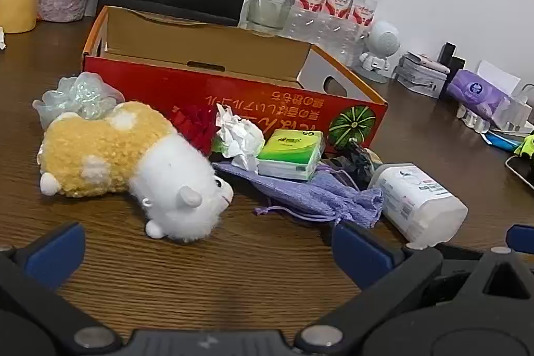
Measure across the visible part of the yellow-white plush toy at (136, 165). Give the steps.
Actual size ≈ 13.9 cm
Opposite edges: (45, 129), (230, 203)
Size in pixels = √((230 - 45)² + (203 - 129)²) = 199 px
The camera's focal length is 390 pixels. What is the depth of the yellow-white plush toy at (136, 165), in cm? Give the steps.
Distance = focal length × actual size / size in pixels = 390 × 13.9 / 199 = 27.2 cm
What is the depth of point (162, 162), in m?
0.26
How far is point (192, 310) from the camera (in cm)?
20.9
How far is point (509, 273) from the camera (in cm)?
7.0
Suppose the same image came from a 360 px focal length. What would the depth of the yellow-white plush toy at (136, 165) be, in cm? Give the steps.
Distance = focal length × actual size / size in pixels = 360 × 13.9 / 199 = 25.1 cm
